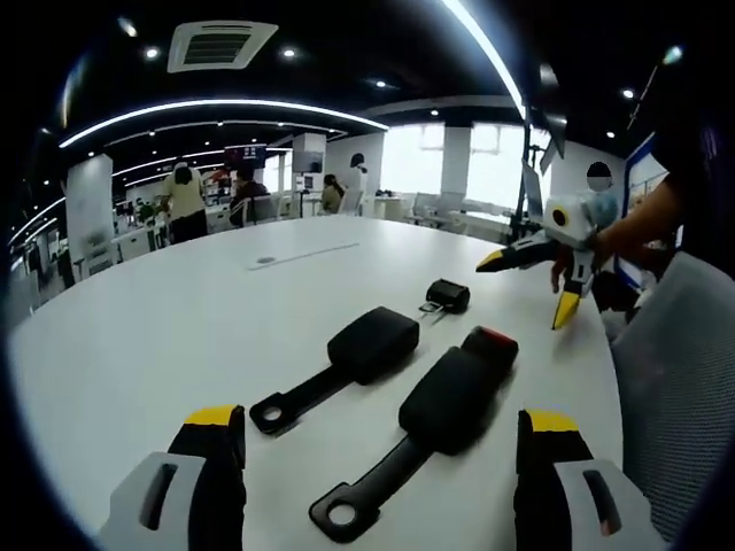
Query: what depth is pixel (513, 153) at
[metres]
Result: Its depth is about 3.33 m.
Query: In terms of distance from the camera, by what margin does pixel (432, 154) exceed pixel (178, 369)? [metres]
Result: Approximately 4.14 m.
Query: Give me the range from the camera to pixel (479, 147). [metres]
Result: Close to 3.68 m.
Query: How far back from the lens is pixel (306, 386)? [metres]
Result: About 0.17 m from the camera.
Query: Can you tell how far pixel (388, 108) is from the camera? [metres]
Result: Around 4.04 m.
